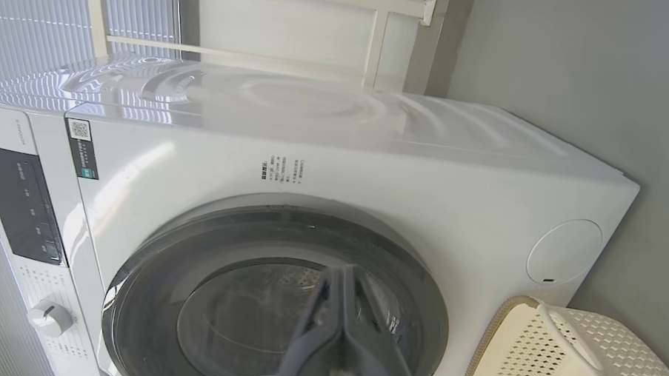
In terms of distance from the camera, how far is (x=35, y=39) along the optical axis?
1043 mm

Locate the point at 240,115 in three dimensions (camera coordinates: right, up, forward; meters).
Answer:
(-0.111, 0.085, 0.435)

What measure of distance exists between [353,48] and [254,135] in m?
0.80

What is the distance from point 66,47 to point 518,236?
127.6cm

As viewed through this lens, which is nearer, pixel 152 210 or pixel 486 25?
pixel 152 210

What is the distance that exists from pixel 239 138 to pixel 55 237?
26.5 cm

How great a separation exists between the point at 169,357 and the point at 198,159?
30.3cm

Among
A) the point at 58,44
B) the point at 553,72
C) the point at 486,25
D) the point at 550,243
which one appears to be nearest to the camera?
the point at 550,243

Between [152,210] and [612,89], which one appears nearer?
[152,210]

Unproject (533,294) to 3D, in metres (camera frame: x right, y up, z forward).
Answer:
(0.278, -0.150, 0.491)

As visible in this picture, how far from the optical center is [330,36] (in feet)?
3.51

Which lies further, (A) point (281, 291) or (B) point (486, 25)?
(B) point (486, 25)

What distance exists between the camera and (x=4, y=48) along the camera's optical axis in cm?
104.8

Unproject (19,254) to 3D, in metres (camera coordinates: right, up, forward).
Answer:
(-0.395, -0.083, 0.431)

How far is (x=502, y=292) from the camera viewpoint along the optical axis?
48.6cm

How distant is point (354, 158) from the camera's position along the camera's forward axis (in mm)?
391

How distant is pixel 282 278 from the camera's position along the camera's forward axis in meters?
0.47

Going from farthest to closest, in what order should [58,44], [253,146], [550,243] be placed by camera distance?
1. [58,44]
2. [550,243]
3. [253,146]

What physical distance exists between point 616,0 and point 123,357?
2.797 ft

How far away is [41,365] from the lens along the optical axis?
61.89 inches

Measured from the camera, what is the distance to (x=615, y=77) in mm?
511

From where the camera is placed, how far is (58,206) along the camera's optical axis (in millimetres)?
403

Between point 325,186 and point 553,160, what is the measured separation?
0.963ft
